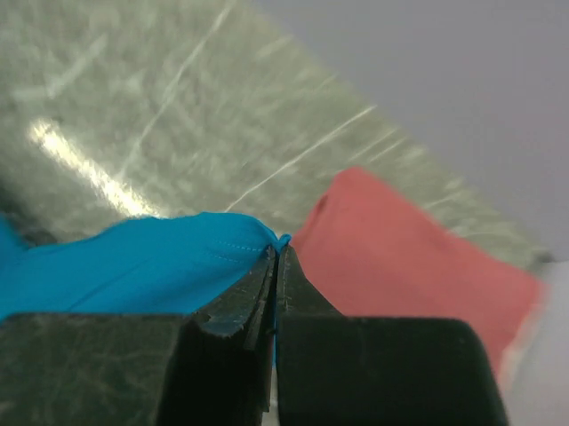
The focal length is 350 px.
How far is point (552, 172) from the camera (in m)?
0.403
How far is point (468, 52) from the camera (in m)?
0.351
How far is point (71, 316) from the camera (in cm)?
3.4
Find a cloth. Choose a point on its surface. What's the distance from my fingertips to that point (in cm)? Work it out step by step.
Where the fingertips would meet: at (279, 254), depth ≈ 14.9 cm
Cloth: at (376, 256), depth ≈ 39.9 cm
Ahead = object depth - fingertip depth = 39.9 - 14.9 = 25.0 cm
Right of the fingertips ≈ 10.2 cm
Down from the fingertips ≈ 3.4 cm
Distance = √(ahead² + right² + down²) = √(25.0² + 10.2² + 3.4²) = 27.2 cm
